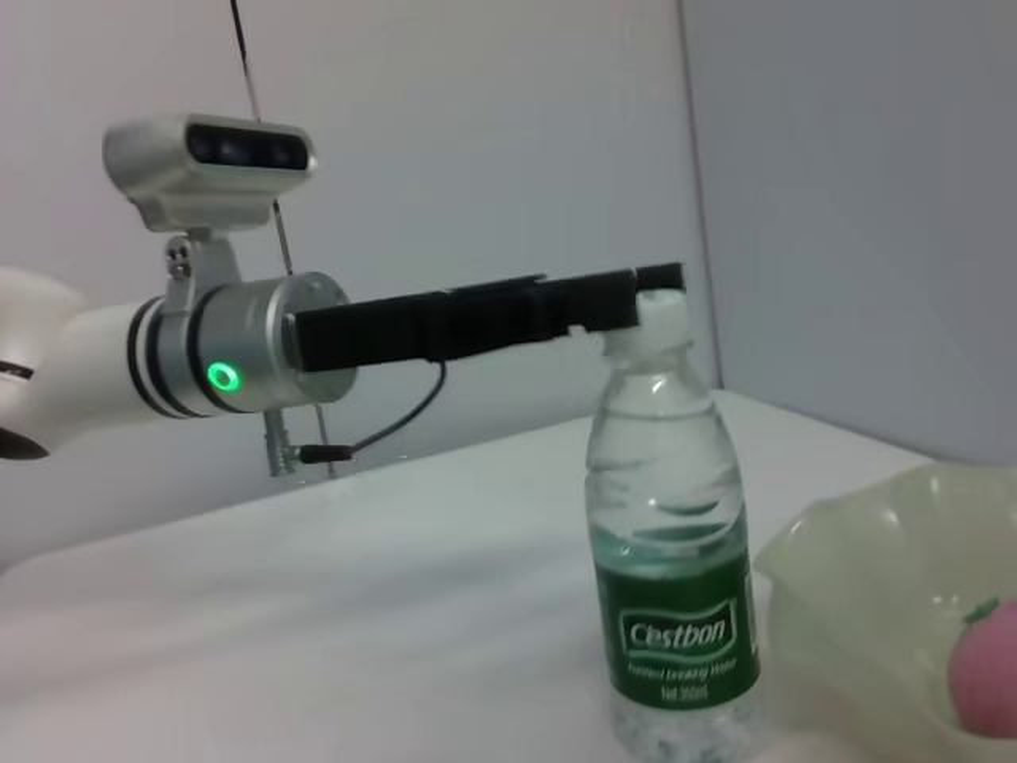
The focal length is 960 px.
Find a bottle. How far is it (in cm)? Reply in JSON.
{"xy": [665, 504], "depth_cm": 34.0}
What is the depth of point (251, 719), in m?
0.448
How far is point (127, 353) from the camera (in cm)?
40.3
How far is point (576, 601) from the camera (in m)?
0.512
